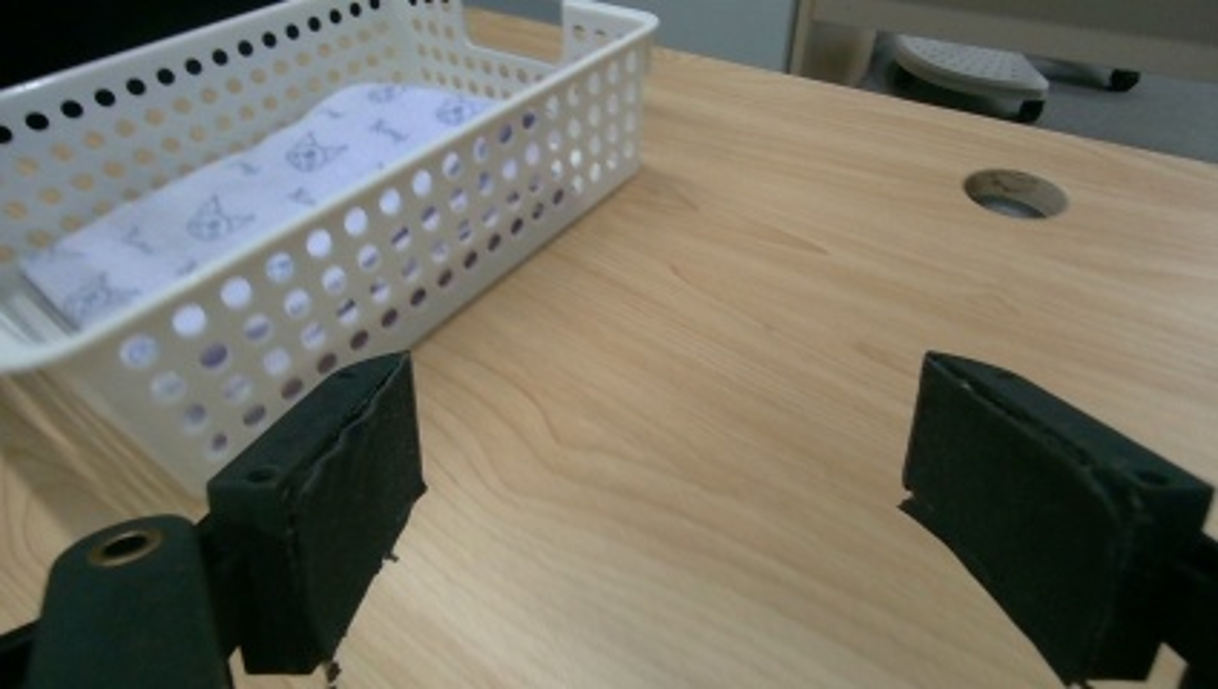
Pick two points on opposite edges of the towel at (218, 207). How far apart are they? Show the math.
True size: about 20.1 cm
Edges: (49, 297), (440, 91)
Apparent size = sqrt((440 - 49)^2 + (297 - 91)^2) = 442 px
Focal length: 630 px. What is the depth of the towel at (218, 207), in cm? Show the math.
Distance from the camera = focal length * true size / apparent size = 630 * 20.1 / 442 = 28.6 cm
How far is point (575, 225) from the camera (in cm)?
32.5
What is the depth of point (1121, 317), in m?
0.260
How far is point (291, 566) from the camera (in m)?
0.063
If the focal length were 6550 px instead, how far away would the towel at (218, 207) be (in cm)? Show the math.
Distance from the camera = focal length * true size / apparent size = 6550 * 20.1 / 442 = 297.9 cm
